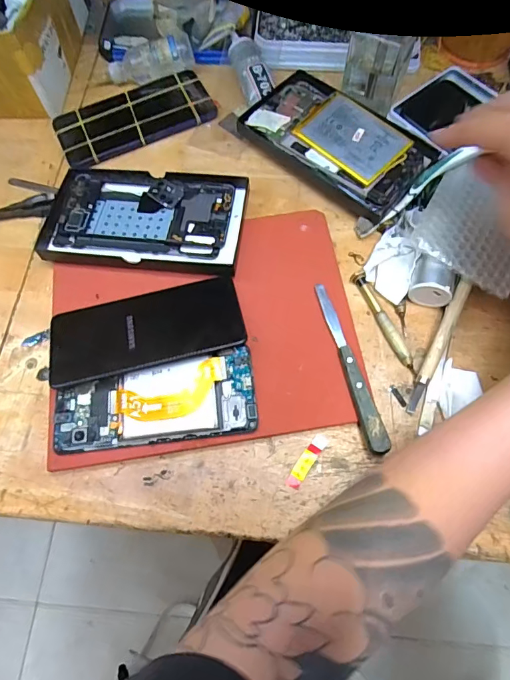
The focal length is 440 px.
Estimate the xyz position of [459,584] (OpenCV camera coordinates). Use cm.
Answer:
(42.9, 51.3, 92.6)

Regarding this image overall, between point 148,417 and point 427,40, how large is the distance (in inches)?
20.26

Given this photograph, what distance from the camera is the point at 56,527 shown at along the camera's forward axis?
996mm

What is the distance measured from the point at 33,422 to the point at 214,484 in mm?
154

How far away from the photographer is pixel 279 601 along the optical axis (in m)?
0.222

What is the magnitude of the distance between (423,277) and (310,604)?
0.847 feet

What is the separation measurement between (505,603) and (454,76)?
3.259ft

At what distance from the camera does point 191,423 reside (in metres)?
0.330

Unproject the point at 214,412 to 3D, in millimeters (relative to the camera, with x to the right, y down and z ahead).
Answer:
(-31, 55, 334)

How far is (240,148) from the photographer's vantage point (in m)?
0.451

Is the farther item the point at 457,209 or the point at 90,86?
the point at 90,86

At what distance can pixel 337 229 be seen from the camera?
0.410 meters

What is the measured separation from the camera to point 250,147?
452mm

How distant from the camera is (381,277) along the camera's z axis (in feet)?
1.255

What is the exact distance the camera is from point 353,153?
404 millimetres

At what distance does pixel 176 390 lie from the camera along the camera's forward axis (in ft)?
1.117

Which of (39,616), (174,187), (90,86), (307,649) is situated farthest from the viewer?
(39,616)

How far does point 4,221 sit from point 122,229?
11.8cm

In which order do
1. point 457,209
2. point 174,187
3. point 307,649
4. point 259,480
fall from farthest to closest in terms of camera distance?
1. point 174,187
2. point 457,209
3. point 259,480
4. point 307,649

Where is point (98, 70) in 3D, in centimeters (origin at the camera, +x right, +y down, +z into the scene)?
(-17.8, -30.9, 50.5)

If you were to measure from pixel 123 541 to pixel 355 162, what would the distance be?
103.5 centimetres

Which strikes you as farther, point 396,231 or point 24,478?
point 396,231

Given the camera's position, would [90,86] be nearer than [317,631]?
No
